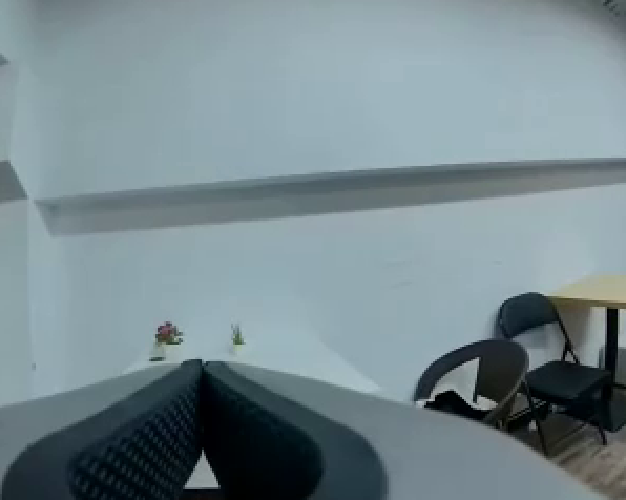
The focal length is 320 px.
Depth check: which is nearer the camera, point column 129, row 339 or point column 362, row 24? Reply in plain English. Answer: Going with point column 129, row 339.
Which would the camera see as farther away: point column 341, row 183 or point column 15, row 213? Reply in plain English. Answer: Point column 341, row 183, it's more distant.
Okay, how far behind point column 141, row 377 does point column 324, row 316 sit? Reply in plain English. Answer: Close to 1.45 m.
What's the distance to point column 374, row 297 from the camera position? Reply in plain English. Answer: Approximately 1.61 m.
